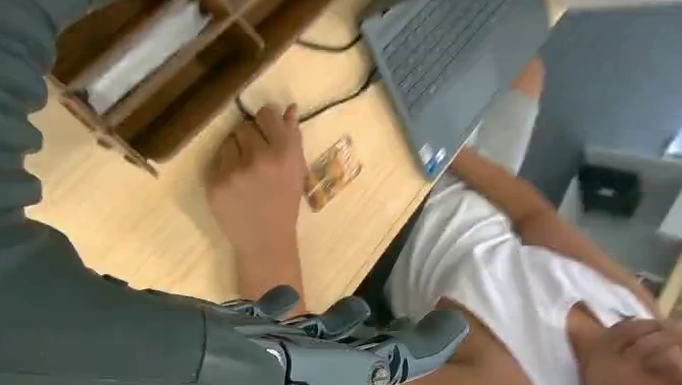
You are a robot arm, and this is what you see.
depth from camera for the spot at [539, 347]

0.613 m

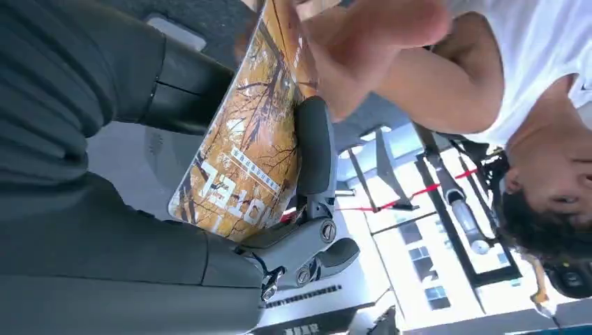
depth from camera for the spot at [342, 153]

4.166 m

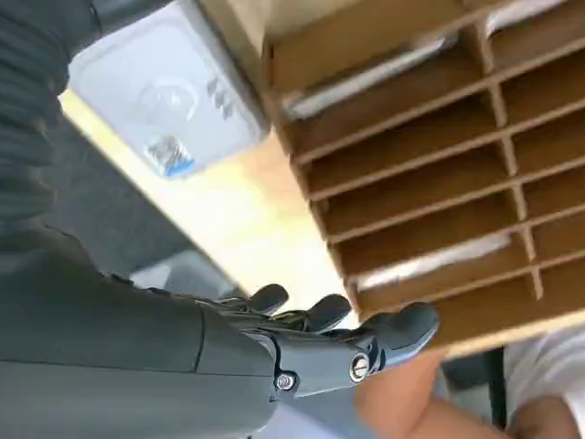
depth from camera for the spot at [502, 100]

0.204 m

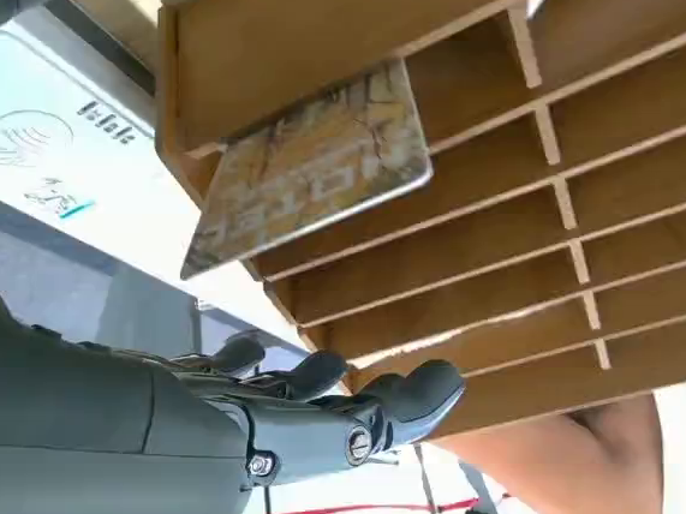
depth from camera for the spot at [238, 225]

0.120 m

